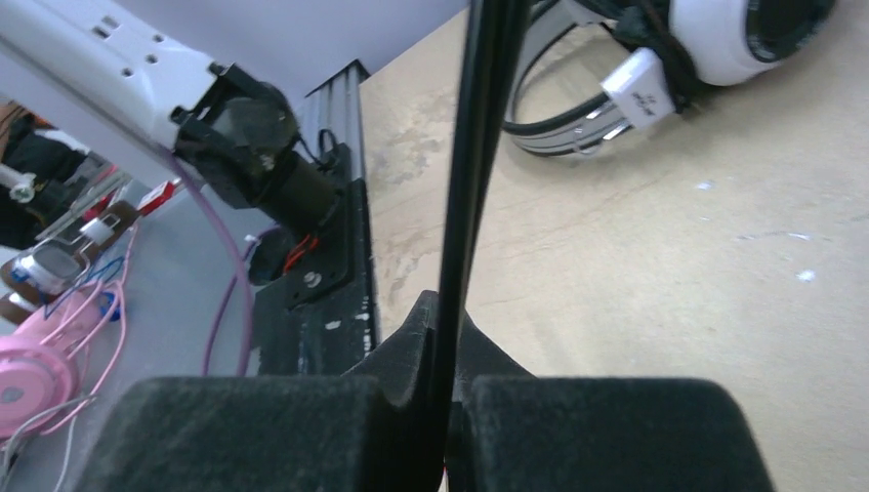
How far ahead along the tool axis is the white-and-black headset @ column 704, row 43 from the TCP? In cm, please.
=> About 14.7 centimetres.
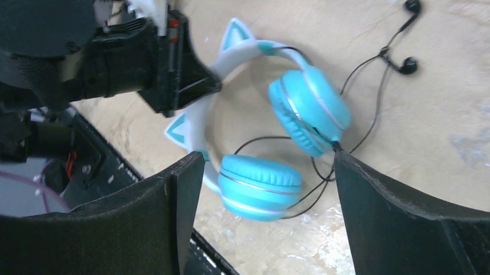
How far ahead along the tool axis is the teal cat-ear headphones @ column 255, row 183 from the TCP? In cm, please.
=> About 3.3 centimetres.
